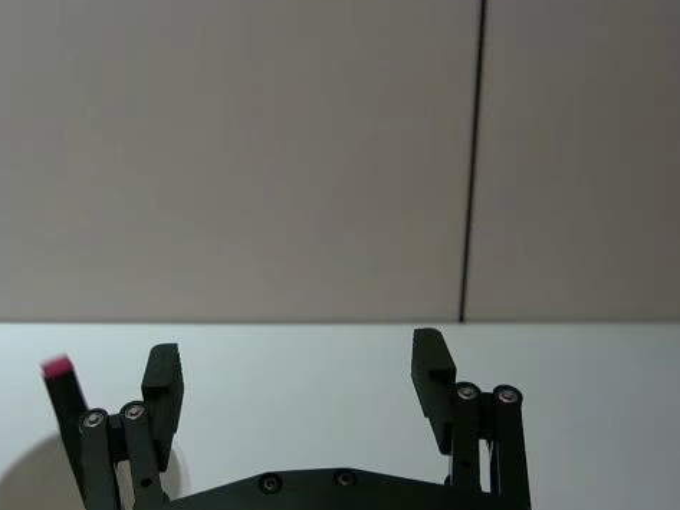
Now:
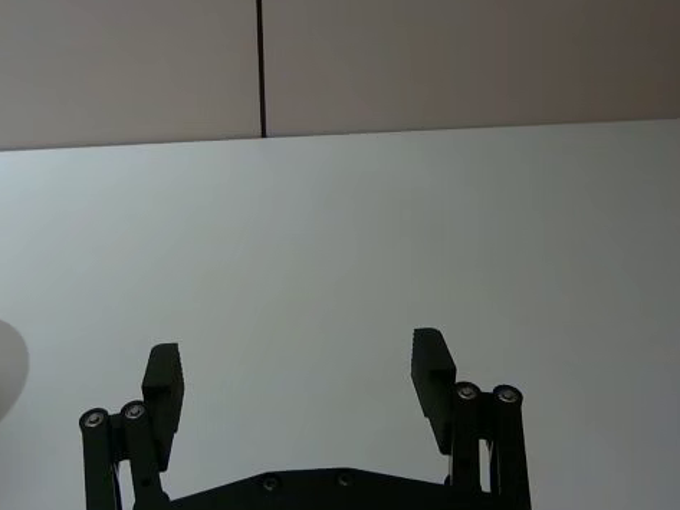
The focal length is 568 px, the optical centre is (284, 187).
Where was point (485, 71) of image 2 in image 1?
out of view
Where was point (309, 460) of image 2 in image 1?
out of view
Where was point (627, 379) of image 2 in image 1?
out of view
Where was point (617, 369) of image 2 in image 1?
out of view
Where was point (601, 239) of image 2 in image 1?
out of view
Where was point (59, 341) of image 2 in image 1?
out of view
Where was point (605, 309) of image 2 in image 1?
out of view
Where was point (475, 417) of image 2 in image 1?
on the gripper
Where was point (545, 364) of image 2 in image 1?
out of view
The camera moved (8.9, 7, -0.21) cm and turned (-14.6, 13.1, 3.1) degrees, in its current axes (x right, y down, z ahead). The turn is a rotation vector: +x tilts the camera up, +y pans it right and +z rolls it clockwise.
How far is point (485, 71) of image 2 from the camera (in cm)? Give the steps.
Match in image 1: out of view, so can't triangulate
Estimated depth ≈ 45.2 cm
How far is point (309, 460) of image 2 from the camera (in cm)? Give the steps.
Match in image 1: out of view, so can't triangulate
Estimated depth ≈ 28.0 cm
